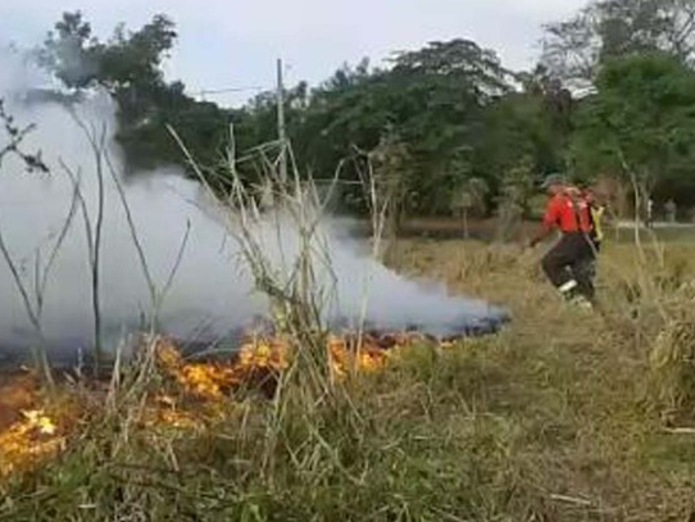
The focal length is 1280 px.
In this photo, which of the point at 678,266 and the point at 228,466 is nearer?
the point at 228,466

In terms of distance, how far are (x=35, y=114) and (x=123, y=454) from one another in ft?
21.8

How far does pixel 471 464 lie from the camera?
475 centimetres

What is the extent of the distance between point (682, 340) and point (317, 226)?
2.75 meters

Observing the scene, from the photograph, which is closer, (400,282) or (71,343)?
(71,343)

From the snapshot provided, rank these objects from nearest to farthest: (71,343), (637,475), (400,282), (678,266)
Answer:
1. (637,475)
2. (71,343)
3. (678,266)
4. (400,282)

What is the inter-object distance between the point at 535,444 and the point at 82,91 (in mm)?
8361

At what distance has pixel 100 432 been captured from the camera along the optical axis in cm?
445

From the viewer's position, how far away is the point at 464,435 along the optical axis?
17.6 ft

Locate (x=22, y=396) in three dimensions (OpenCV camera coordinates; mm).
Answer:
(-1512, 632, 5937)

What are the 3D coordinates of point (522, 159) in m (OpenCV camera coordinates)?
(3.19, -1.85, 23.30)

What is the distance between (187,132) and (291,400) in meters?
9.06

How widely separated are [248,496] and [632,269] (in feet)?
22.3

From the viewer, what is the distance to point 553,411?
22.5ft

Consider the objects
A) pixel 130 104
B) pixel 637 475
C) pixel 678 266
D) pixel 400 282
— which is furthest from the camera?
pixel 130 104

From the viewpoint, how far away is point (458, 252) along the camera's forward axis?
1734cm

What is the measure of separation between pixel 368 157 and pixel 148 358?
2664 millimetres

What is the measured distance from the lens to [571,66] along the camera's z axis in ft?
131

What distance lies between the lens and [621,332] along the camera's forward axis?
8729 mm

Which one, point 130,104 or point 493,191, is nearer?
point 130,104

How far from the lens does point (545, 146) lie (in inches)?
1058

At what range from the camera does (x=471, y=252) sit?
1679 cm

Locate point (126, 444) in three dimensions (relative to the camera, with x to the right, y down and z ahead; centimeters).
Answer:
(-76, 63, 440)
